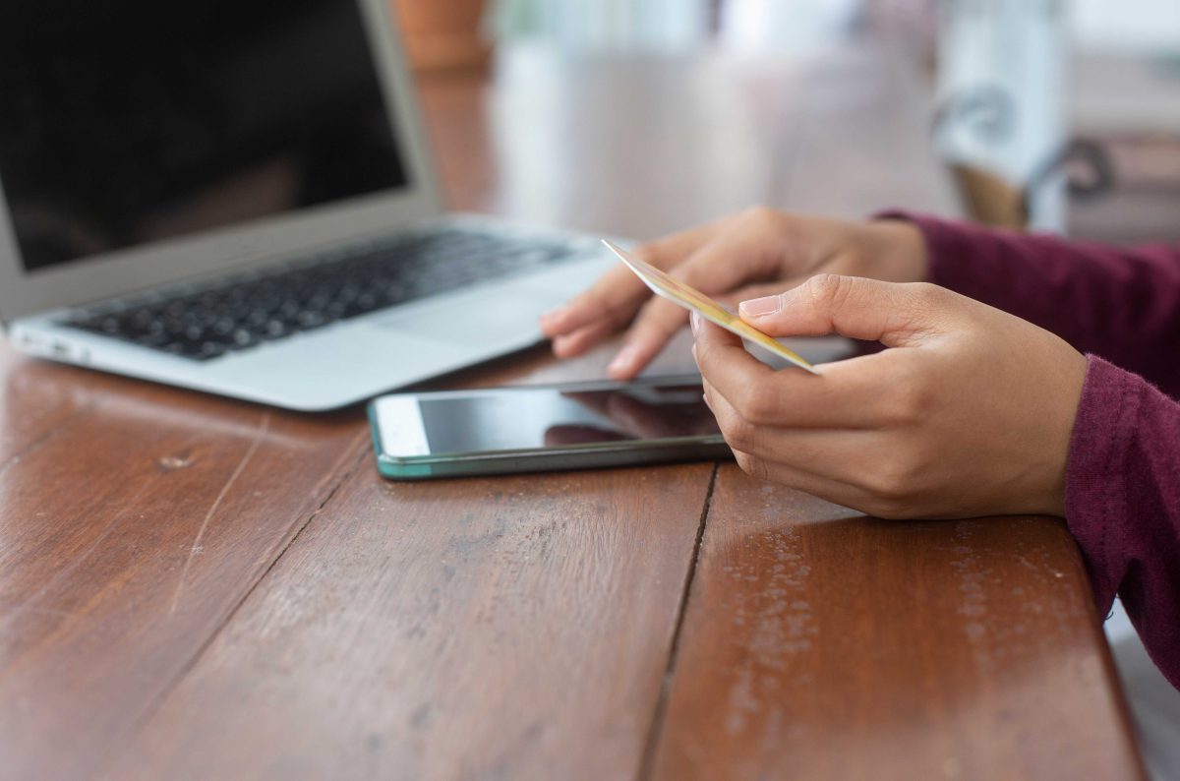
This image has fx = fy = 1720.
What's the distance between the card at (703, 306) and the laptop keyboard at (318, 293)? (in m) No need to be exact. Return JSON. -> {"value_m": 0.31}
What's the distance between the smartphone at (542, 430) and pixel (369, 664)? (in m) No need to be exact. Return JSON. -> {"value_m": 0.14}
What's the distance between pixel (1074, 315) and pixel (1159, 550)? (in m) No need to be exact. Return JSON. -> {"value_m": 0.22}
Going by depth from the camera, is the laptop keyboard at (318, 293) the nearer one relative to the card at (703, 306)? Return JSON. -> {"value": false}
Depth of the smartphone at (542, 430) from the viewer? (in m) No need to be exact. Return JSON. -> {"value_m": 0.60}
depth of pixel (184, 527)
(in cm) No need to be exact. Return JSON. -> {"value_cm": 55}
